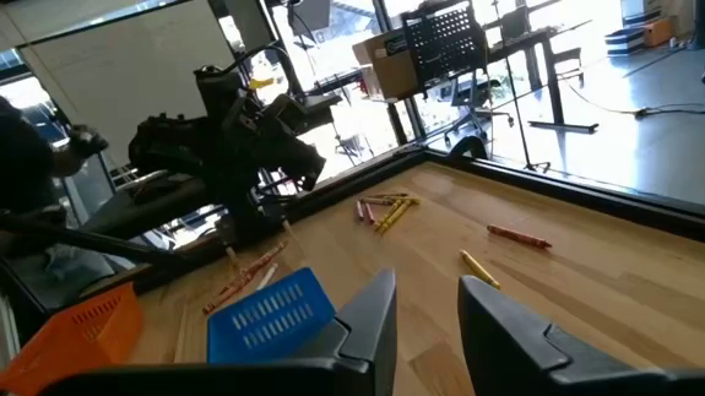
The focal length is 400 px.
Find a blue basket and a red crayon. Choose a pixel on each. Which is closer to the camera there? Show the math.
Blue basket: pixel (260, 329), depth ≈ 42.1 cm
Red crayon: pixel (503, 232), depth ≈ 47.8 cm
Compare the depths: 42.1 < 47.8
Closer: blue basket
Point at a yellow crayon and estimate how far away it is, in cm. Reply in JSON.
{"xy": [467, 259], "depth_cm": 44.9}
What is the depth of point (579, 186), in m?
0.487
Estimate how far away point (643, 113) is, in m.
3.012
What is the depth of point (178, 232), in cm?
104.7
